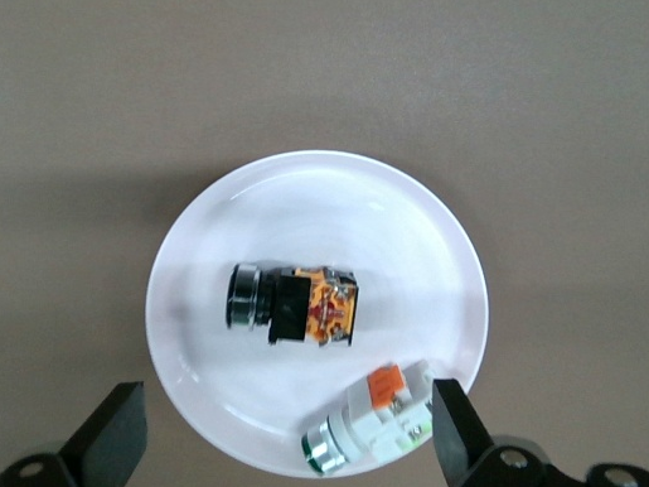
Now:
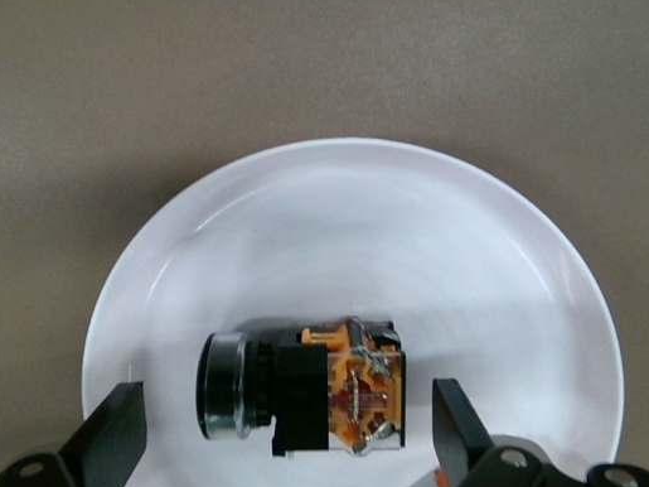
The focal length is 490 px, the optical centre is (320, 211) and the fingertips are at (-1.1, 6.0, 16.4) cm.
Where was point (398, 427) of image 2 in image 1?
[348, 333]
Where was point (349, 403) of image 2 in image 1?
[320, 314]
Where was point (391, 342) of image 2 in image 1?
[350, 281]
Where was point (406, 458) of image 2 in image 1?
[350, 363]
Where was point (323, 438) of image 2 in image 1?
[301, 334]
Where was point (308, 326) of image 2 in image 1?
[299, 267]
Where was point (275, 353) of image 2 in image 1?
[277, 280]
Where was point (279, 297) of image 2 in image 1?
[282, 247]
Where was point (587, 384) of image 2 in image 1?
[468, 326]
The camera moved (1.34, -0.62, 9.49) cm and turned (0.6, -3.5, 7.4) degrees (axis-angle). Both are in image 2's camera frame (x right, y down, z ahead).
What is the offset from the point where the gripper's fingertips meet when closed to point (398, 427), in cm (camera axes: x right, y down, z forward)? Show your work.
Match in image 1: (348, 333)
Lens distortion: small
Corrected for the turn = (348, 333) rotated by (-0.6, 3.5, -7.4) degrees = (394, 333)
Parallax in y = 333 - 427 = -94 px
Pixels from centre = 333 - 211 = 122 px
Depth = (focal length × move down - pixels from centre × move ahead) / parallax = (490 × (-0.62) - 122 × 9.49) / (-94) = (-303.8 - 1157.78) / (-94) = -1461.58 / (-94) = 15.5 cm
Right of the camera = (x - centre x) × depth / focal length = (398 - 320) × 15.5 / 490 = 2.5 cm
Down from the camera = (y - centre y) × depth / focal length = (427 - 211) × 15.5 / 490 = 6.8 cm
Offset = (right, down, depth) - fingertips = (2.5, 6.8, 15.5) - (-1.1, 6.0, 16.4) = (3.6, 0.8, -0.9) cm
If I closed now, would that point be between the fingertips? maybe
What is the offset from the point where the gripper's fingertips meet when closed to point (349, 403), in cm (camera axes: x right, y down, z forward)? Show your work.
Match in image 1: (320, 314)
Lens distortion: small
Corrected for the turn = (320, 314) rotated by (-0.6, 3.5, -7.4) degrees = (364, 317)
Parallax in y = 317 - 403 = -86 px
Pixels from centre = 317 - 211 = 106 px
Depth = (focal length × move down - pixels from centre × move ahead) / parallax = (490 × (-0.62) - 106 × 9.49) / (-86) = (-303.8 - 1005.94) / (-86) = -1309.74 / (-86) = 15.2 cm
Right of the camera = (x - centre x) × depth / focal length = (349 - 320) × 15.2 / 490 = 0.9 cm
Down from the camera = (y - centre y) × depth / focal length = (403 - 211) × 15.2 / 490 = 6.0 cm
Offset = (right, down, depth) - fingertips = (0.9, 6.0, 15.2) - (-1.1, 6.0, 16.4) = (2.0, 0.0, -1.2) cm
If I closed now, would that point be between the fingertips? yes
